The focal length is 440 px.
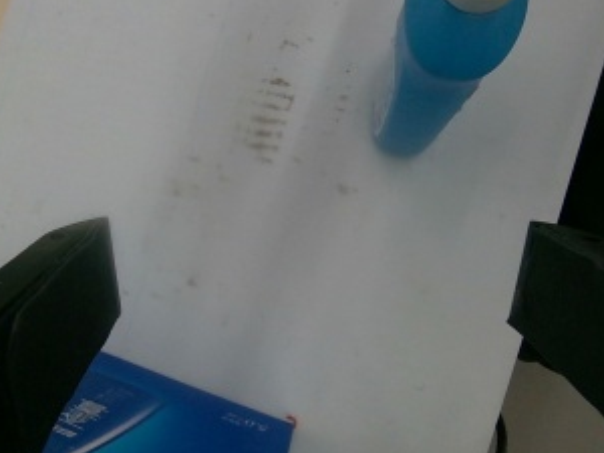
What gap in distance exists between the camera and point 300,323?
0.346 m

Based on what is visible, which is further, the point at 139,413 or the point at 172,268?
the point at 172,268

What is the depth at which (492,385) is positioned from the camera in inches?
13.33

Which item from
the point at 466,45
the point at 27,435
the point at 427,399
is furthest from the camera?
the point at 427,399

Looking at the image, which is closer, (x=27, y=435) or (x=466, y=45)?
(x=27, y=435)

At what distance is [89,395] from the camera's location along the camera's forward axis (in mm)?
285

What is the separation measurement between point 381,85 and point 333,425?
0.271 m

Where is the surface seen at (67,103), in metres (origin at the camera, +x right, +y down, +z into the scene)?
(-0.206, -0.108, 0.366)

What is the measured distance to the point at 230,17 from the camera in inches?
14.30

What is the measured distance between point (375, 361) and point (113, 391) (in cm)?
19.5

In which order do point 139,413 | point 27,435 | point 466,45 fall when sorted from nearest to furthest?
point 27,435, point 466,45, point 139,413

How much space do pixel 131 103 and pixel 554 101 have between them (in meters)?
0.341

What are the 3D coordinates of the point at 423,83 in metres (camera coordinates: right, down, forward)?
(0.059, -0.069, 0.215)

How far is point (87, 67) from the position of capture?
0.367 m

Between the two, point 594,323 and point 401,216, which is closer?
point 594,323

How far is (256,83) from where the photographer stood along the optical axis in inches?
14.14

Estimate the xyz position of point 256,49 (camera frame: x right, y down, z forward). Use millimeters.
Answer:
(-38, -149, 361)

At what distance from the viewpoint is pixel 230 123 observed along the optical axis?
1.175ft

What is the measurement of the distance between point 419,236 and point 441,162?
0.200ft

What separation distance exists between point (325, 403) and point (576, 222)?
1.018 ft

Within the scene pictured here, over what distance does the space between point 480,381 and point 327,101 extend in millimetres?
246

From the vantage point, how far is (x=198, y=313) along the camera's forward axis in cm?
35.0

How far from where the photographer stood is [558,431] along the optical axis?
0.984 meters
